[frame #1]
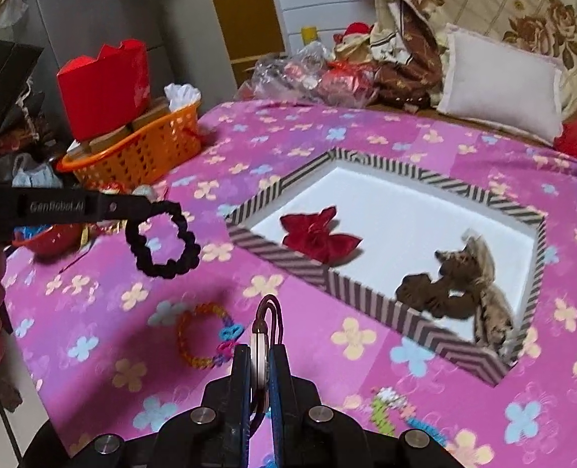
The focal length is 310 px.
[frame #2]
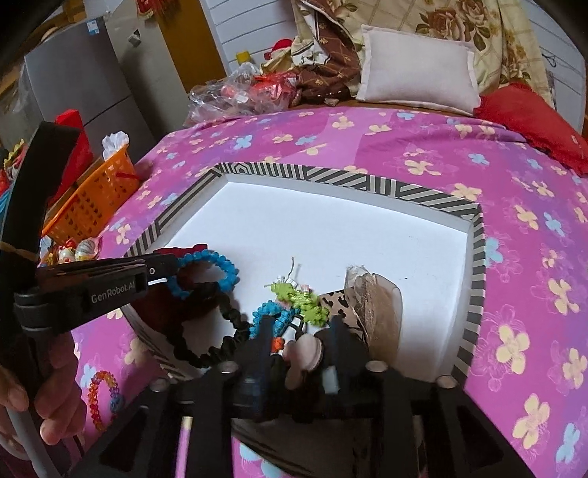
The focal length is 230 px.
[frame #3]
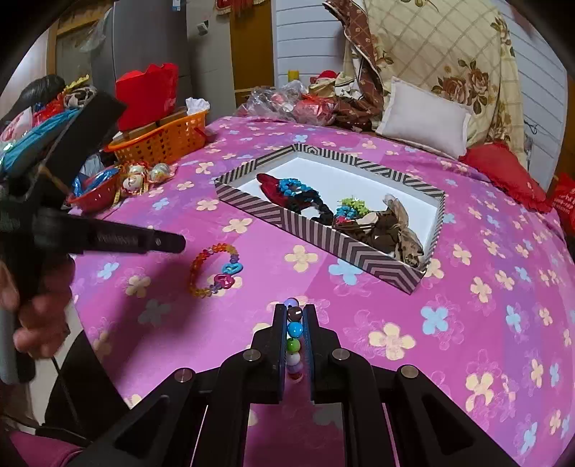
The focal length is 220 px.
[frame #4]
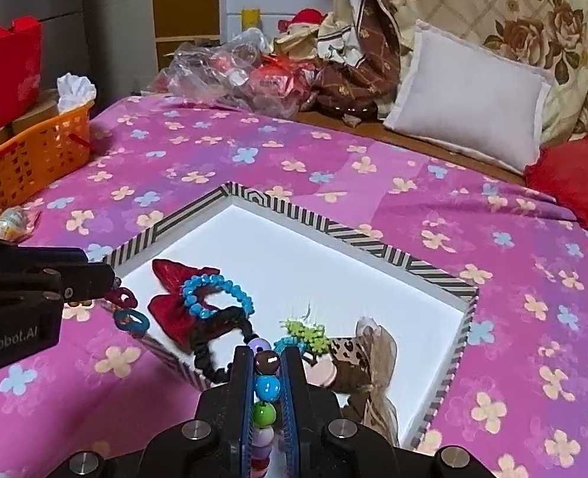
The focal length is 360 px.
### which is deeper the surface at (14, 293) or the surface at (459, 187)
the surface at (459, 187)

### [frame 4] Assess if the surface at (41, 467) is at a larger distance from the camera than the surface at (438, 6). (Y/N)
N

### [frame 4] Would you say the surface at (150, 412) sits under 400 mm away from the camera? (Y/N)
Y

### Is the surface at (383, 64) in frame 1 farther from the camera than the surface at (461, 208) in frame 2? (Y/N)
Y

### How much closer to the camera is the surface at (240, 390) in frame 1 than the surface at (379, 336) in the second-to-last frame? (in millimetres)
101 mm

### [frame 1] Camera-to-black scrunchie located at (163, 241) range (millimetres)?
406 mm

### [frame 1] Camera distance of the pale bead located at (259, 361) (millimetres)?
112 mm

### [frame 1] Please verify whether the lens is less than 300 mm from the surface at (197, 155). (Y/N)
N

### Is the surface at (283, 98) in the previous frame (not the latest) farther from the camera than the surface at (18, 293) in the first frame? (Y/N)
Y

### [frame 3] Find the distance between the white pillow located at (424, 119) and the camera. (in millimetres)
672 mm

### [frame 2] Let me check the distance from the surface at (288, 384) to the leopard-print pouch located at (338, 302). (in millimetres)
70 mm

